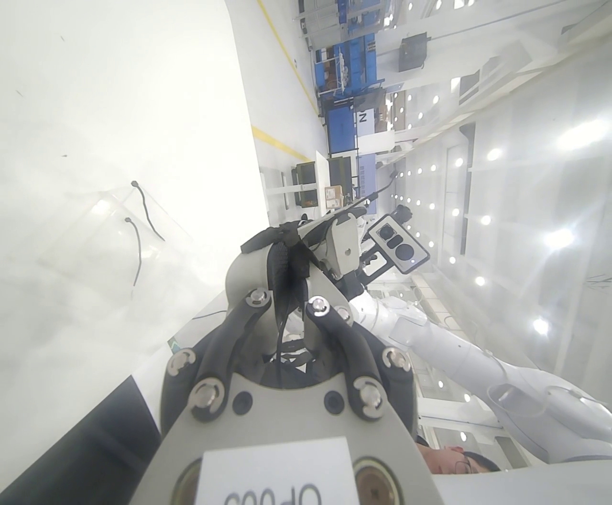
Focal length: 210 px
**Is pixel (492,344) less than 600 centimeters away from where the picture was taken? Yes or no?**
Yes

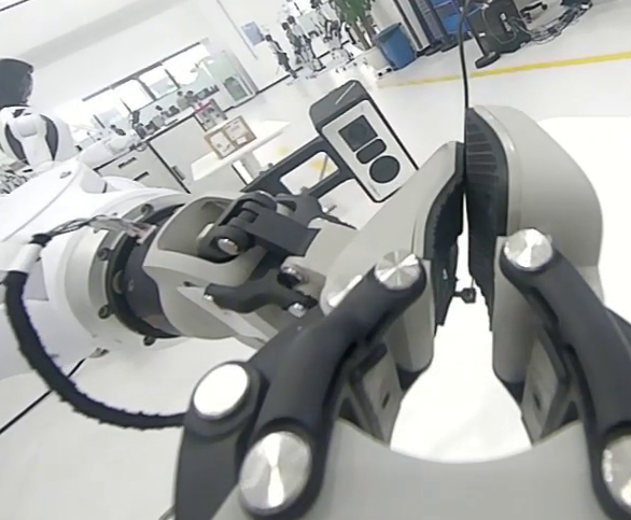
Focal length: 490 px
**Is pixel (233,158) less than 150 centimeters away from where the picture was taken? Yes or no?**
No

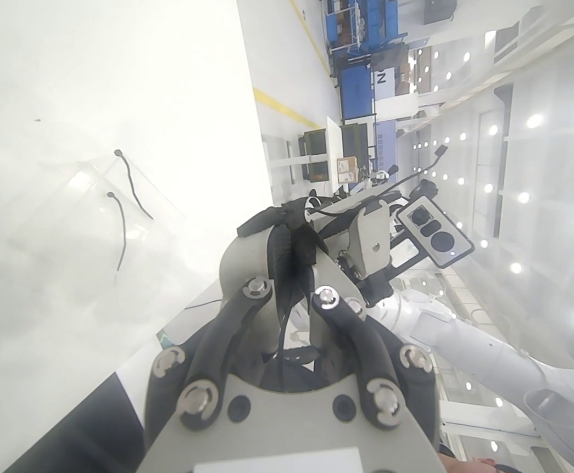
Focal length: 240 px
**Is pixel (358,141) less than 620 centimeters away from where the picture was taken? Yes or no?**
Yes

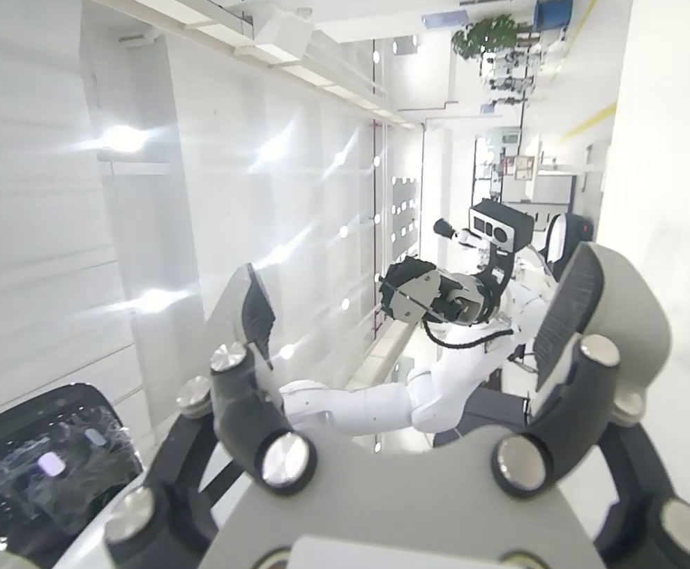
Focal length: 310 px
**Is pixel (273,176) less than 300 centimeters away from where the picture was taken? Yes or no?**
No

